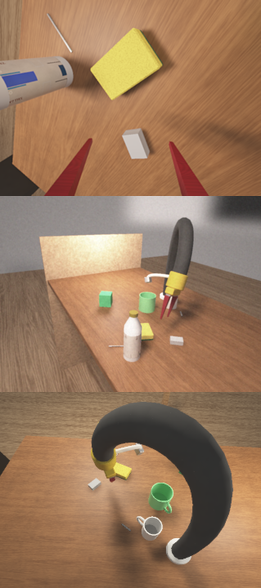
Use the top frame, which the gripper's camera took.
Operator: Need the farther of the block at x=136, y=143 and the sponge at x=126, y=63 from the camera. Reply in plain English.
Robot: The block is deeper.
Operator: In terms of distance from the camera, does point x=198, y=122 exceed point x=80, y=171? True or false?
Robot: True
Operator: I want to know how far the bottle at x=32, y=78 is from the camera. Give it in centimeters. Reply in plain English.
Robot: 19.7 cm, roughly.
